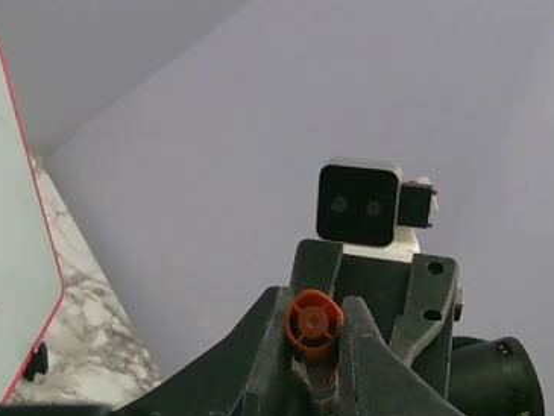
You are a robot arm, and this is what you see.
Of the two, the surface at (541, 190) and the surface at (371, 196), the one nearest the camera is the surface at (371, 196).
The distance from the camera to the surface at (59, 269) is 728mm.
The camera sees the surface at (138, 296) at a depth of 899mm.
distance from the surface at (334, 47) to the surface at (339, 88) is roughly 62mm
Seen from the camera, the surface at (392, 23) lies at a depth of 843mm.
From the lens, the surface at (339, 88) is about 853mm away.
